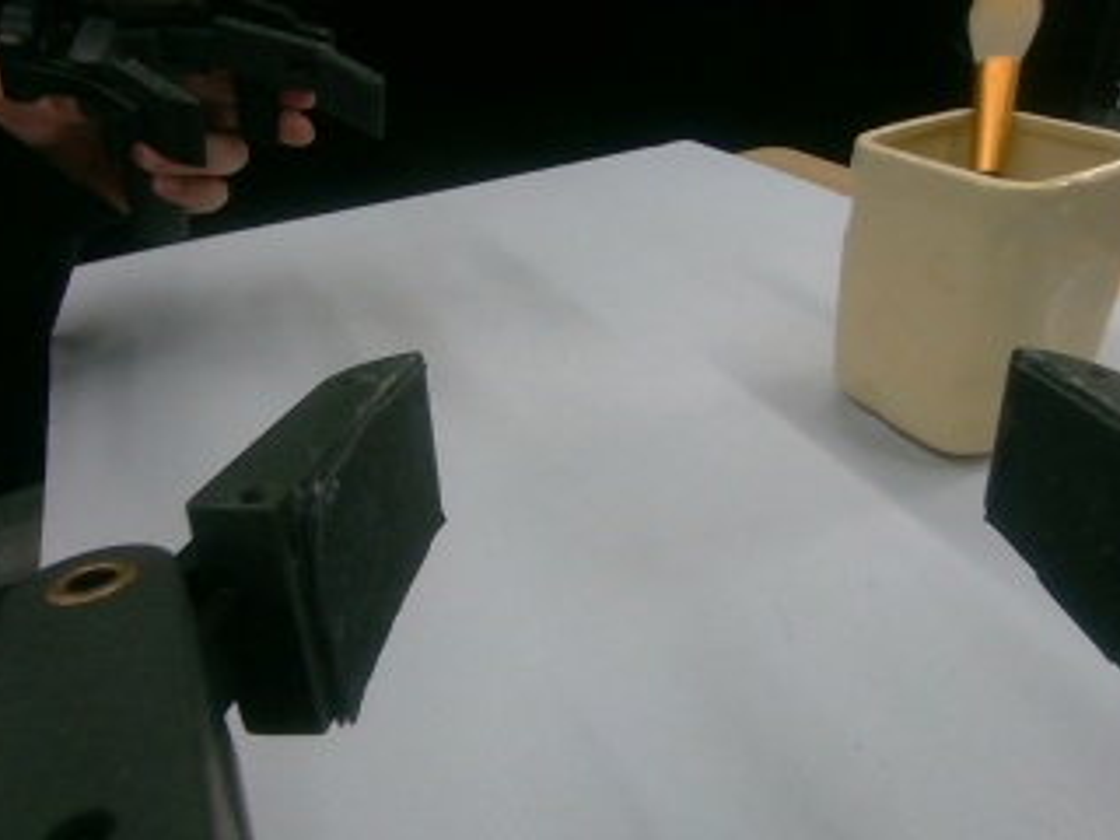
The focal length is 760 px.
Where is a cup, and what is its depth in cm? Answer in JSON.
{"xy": [985, 253], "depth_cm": 24.4}
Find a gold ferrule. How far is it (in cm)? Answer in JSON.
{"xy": [999, 71], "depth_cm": 29.7}
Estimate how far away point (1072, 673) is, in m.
0.21
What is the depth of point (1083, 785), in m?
0.18
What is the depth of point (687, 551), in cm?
26.2
